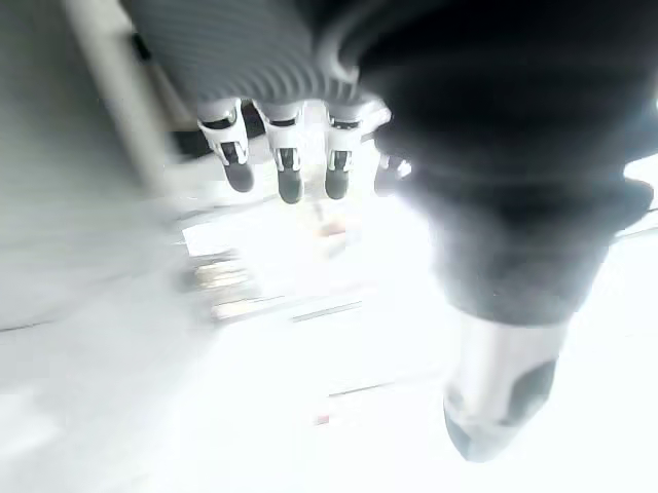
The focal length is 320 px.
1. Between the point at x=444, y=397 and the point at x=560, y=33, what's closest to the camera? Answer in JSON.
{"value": "point at x=560, y=33"}
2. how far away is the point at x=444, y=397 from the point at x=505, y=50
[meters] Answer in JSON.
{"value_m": 0.077}
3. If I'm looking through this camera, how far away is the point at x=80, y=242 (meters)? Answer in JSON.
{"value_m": 1.026}
